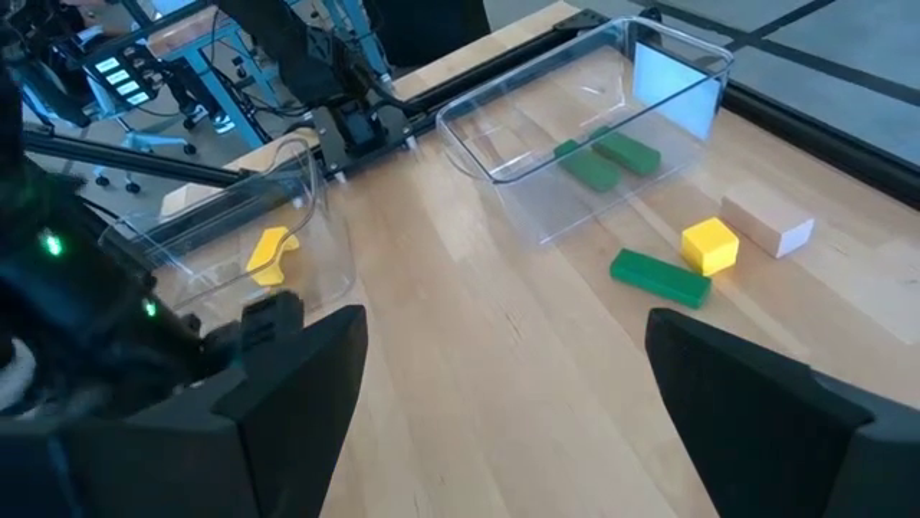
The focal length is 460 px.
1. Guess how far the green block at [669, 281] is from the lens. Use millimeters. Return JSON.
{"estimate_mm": 363}
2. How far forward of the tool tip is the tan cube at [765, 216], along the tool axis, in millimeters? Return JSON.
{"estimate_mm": 252}
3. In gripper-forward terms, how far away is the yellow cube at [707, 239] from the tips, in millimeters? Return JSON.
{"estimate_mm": 246}
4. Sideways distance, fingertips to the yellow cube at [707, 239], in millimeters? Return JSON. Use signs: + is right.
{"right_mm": 187}
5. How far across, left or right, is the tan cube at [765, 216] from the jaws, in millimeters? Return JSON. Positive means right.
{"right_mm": 232}
